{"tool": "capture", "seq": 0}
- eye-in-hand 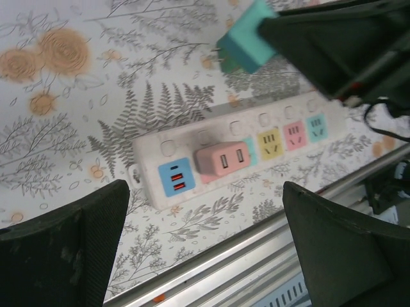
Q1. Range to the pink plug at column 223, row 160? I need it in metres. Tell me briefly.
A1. 0.230 m, roughly.

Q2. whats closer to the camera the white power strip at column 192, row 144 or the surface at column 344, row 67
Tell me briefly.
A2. the surface at column 344, row 67

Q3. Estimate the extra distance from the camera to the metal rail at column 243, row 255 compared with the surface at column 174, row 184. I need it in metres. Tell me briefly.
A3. The metal rail at column 243, row 255 is farther by 0.073 m.

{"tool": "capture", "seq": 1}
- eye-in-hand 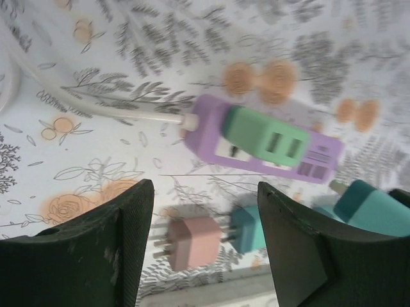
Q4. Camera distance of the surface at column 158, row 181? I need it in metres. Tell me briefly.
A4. Looks like 0.217 m.

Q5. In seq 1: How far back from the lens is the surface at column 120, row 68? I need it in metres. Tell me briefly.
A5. 0.174 m from the camera.

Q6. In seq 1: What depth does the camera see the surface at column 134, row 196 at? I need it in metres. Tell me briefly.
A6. Looks like 0.112 m.

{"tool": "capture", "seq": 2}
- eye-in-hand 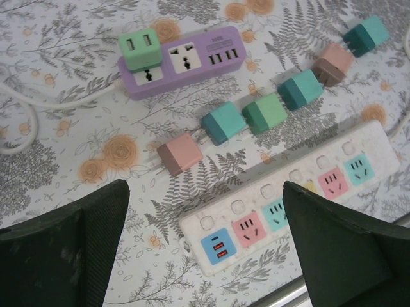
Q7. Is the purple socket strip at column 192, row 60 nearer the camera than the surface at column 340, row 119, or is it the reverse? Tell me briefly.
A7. The purple socket strip at column 192, row 60 is closer.

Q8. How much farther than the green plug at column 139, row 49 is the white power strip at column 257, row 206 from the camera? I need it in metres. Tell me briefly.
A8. by 0.050 m

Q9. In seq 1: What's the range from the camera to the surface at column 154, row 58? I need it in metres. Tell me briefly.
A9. It's roughly 0.180 m from the lens.

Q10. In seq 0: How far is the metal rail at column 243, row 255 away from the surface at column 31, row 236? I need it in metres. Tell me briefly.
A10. Close to 0.305 m.

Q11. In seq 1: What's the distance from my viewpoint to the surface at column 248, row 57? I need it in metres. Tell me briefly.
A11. It's 0.210 m away.

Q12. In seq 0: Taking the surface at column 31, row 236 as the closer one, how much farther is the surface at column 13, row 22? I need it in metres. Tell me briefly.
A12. Around 0.161 m deeper.

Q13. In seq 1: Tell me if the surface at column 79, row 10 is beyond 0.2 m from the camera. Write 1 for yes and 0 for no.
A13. 0

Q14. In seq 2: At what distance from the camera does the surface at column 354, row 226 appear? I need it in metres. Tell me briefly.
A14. Estimated at 0.080 m.

